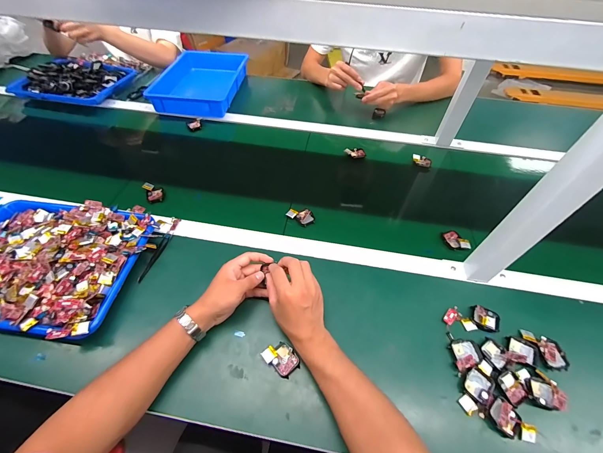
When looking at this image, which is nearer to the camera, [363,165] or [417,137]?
[417,137]

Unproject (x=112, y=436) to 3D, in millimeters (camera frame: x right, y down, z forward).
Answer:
(-237, 264, 346)

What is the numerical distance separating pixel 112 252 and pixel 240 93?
0.770 metres

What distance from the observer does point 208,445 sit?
0.527 m

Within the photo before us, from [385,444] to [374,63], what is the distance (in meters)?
1.067

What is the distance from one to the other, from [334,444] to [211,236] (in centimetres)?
41.7

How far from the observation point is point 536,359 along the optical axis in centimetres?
43.0

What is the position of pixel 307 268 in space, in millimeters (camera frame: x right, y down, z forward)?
(9, 66, 431)

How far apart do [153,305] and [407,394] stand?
1.453ft

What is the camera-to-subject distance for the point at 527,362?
1.427 feet

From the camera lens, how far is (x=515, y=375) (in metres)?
0.417

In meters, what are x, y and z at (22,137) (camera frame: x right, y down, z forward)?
(-1.186, -0.376, 1.169)

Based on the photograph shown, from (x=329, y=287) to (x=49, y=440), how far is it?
41.2cm

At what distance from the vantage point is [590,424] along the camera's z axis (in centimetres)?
38.0

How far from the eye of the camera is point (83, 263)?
464 millimetres

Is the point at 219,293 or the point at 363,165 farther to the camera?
the point at 363,165

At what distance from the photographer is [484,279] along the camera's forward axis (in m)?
0.515

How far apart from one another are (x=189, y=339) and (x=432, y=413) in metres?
0.364

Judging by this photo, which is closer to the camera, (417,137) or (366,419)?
(366,419)

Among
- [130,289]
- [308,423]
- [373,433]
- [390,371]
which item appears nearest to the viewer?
[373,433]

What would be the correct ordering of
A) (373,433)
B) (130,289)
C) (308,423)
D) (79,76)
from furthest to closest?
(79,76)
(130,289)
(308,423)
(373,433)

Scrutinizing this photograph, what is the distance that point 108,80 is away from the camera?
88.4 cm

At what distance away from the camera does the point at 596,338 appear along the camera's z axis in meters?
0.458
